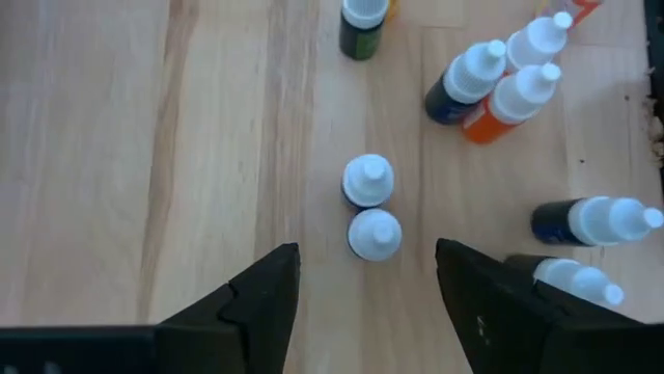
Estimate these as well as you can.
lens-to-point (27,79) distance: 14.8 cm
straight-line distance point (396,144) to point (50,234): 15.2 cm
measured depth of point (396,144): 15.1 cm
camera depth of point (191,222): 14.2 cm
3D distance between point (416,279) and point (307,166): 6.7 cm
